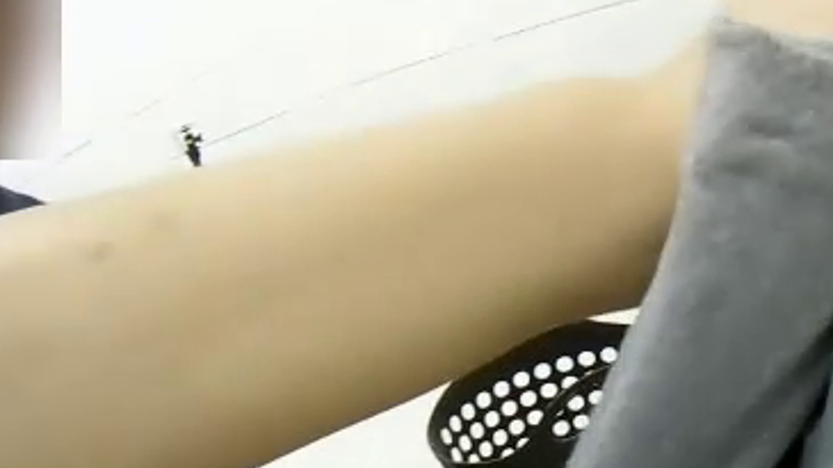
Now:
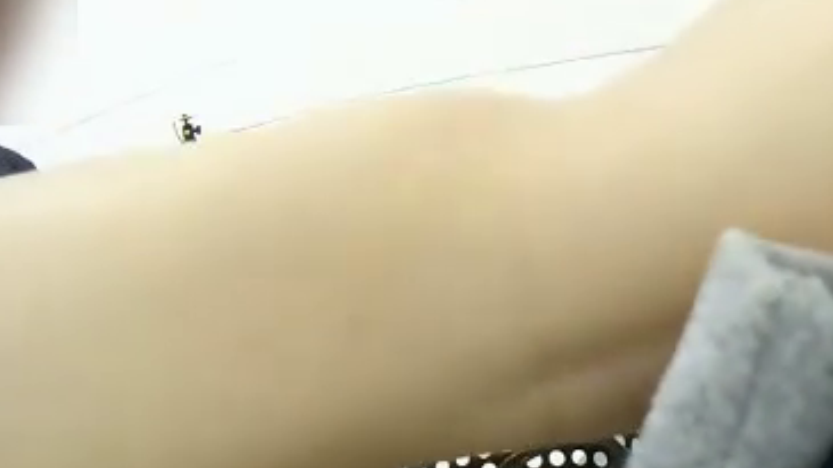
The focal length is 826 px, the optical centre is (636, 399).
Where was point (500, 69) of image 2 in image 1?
[489, 38]
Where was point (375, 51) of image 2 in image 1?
[363, 37]
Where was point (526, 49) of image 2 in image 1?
[511, 15]
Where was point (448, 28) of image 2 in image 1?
[432, 6]
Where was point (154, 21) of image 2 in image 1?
[140, 40]
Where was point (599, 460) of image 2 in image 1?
hidden
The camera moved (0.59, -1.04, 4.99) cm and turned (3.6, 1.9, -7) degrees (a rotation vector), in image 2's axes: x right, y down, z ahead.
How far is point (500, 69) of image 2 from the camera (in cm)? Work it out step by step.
In image 1: (489, 38)
Lens distortion: too large to triangulate
Depth ≈ 171.7 cm
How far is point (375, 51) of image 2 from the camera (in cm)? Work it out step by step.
In image 1: (363, 37)
Lens distortion: too large to triangulate
Depth ≈ 178.8 cm
